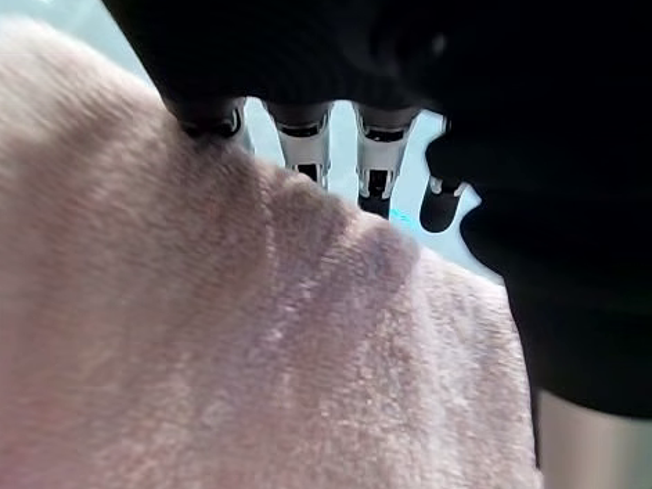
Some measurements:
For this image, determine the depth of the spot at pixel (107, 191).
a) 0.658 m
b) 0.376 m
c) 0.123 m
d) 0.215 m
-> c
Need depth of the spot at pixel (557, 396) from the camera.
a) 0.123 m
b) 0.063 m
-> b
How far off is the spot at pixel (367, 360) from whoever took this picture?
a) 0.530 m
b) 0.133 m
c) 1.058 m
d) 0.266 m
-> b
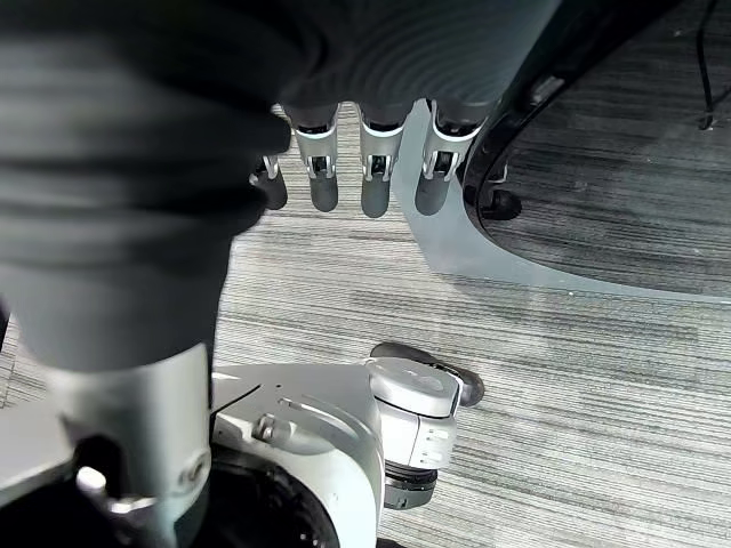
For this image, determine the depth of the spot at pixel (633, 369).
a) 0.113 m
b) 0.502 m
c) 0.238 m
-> b
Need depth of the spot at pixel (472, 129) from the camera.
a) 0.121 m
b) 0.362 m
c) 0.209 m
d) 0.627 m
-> a
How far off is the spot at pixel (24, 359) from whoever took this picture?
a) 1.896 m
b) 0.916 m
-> b
